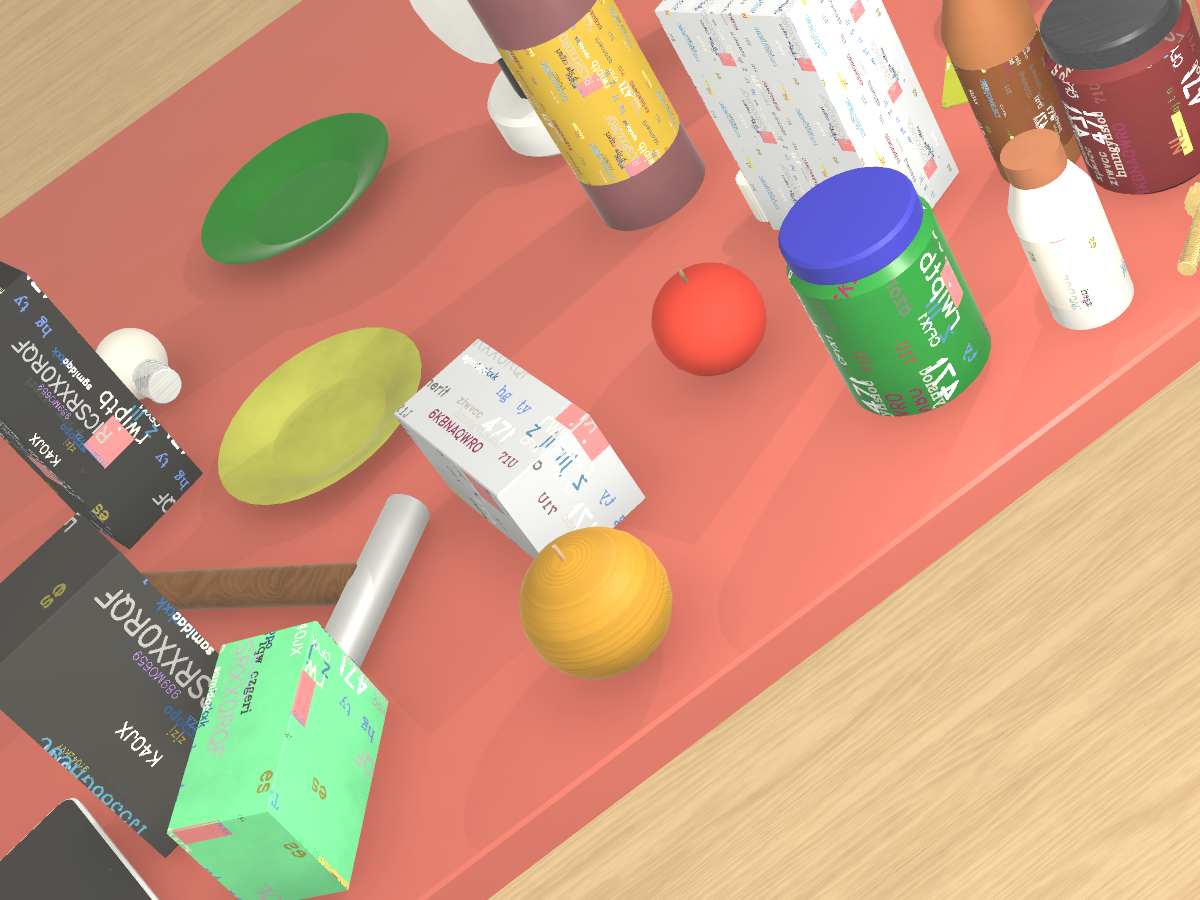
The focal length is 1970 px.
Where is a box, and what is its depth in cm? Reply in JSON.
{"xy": [103, 674], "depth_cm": 100.8}
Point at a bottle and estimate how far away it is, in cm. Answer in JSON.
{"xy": [1064, 232], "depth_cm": 97.2}
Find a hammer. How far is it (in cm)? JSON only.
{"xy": [315, 583], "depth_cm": 113.2}
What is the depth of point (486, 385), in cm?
110.1
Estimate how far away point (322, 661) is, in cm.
102.0
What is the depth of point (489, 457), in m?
1.055
